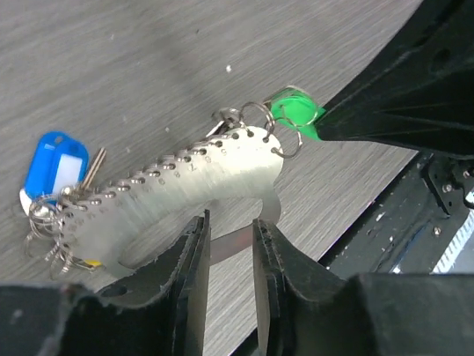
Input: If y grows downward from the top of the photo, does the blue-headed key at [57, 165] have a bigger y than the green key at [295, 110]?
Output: Yes.
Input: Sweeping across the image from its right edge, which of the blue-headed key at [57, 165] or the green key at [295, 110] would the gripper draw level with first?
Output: The green key.
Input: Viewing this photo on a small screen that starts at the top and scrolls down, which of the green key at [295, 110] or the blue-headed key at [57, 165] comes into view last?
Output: The blue-headed key.
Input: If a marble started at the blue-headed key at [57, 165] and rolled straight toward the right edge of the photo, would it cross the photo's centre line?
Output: Yes.
